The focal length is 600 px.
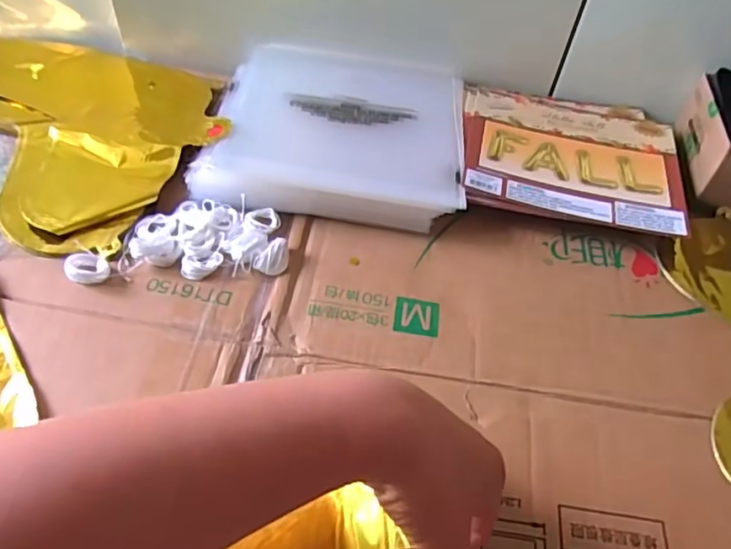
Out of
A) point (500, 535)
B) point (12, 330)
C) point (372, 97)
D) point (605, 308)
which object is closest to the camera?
point (500, 535)

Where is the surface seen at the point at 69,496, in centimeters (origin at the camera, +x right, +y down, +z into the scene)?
(-8.9, 6.7, 18.2)

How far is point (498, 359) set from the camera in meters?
0.437

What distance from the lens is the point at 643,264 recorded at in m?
0.517

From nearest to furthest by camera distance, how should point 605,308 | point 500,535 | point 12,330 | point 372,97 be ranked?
point 500,535, point 12,330, point 605,308, point 372,97

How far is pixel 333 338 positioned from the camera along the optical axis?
1.435 feet

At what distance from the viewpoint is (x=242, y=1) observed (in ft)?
2.254

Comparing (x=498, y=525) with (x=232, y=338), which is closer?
(x=498, y=525)

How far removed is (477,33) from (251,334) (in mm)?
535

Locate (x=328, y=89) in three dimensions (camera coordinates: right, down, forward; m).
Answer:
(-0.037, -0.185, 0.602)

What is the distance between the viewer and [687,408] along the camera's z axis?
42.3 cm

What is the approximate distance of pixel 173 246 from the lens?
0.476 metres

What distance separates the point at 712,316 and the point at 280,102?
16.53 inches

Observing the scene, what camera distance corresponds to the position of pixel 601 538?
1.196ft

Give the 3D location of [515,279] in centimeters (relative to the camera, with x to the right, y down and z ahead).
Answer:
(12.2, 0.4, 48.9)

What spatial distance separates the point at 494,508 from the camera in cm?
31.4

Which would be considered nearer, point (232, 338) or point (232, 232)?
point (232, 338)

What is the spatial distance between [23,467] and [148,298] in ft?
0.933

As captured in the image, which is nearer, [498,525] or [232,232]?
[498,525]

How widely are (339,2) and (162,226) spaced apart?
0.405 metres

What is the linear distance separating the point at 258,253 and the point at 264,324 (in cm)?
6.2

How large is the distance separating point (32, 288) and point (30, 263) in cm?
2.6

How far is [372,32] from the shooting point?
76.0 cm
